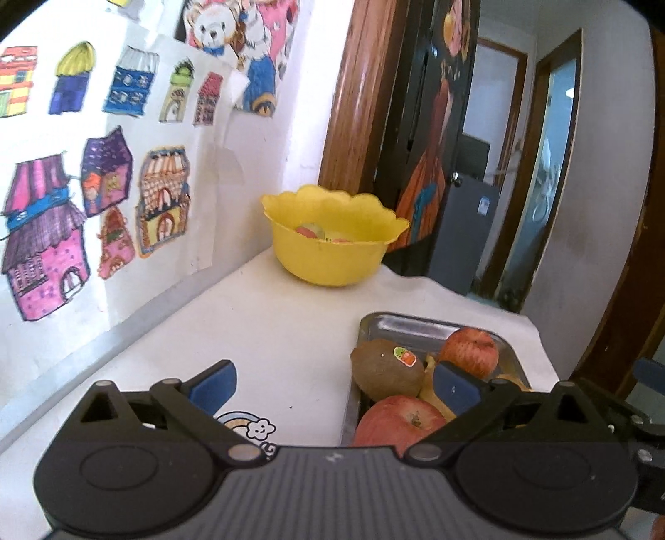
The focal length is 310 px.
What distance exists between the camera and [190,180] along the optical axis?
296 millimetres

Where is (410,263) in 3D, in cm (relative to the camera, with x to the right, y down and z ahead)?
(31.7, -9.7, 125.5)

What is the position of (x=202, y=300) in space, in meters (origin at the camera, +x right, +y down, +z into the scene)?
(-0.162, 0.016, 0.353)

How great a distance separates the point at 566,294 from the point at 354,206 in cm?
112.5

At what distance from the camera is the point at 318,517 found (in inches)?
1.52

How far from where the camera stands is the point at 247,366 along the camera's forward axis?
27.6cm

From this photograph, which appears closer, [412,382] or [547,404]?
[547,404]

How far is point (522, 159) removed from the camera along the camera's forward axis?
1874 millimetres

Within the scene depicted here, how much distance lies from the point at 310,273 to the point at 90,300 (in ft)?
0.94

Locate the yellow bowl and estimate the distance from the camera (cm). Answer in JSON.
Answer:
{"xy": [333, 258], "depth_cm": 39.5}

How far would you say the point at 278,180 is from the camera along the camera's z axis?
1.737 ft

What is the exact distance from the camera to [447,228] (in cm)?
175.4

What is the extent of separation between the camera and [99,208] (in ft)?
0.60

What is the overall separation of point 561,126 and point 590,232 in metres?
1.34

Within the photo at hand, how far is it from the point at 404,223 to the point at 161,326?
36.2cm

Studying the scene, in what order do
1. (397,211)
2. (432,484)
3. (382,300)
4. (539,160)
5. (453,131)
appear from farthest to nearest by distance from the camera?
(539,160) → (453,131) → (397,211) → (382,300) → (432,484)

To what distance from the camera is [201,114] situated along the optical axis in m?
0.27

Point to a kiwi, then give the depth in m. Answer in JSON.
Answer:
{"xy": [387, 368], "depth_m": 0.240}
